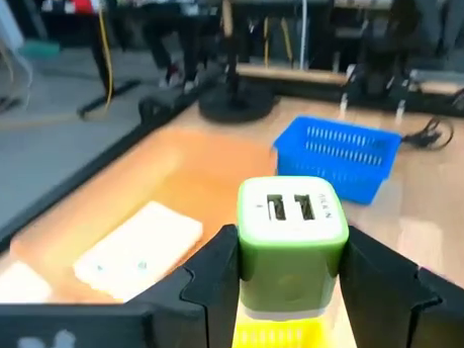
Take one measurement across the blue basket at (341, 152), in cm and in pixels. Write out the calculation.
Real span ~ 15.3 cm
Edge pixels: (276, 140), (389, 171)
Span in the image = sqrt((389 - 276)**2 + (171 - 140)**2) = 117 px
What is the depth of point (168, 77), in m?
3.002
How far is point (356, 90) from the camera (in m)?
0.660
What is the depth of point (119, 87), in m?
3.240
